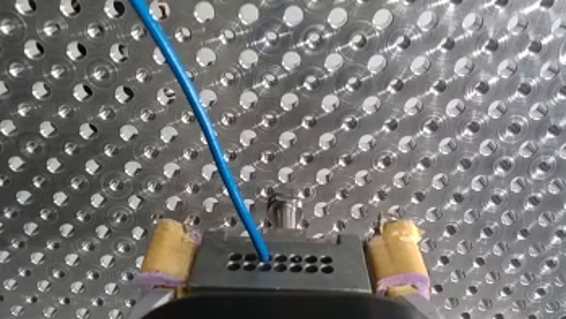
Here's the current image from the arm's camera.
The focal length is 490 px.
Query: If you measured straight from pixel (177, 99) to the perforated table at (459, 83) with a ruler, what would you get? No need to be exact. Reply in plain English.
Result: As the crow flies, pixel (177, 99) to the perforated table at (459, 83) is 136 millimetres.
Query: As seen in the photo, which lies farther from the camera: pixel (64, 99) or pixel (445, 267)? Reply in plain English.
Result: Depth comparison of pixel (64, 99) and pixel (445, 267): the farther is pixel (445, 267).
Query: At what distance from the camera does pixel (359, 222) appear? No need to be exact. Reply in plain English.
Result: Looking through the camera, pixel (359, 222) is about 267 millimetres away.
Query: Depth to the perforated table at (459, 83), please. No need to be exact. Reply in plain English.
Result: The depth at the perforated table at (459, 83) is 234 millimetres.
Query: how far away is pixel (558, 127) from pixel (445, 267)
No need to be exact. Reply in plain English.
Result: The estimated distance from pixel (558, 127) to pixel (445, 267) is 96 millimetres.
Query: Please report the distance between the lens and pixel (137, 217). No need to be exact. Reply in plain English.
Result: Seen from the camera, pixel (137, 217) lies at a depth of 267 millimetres.
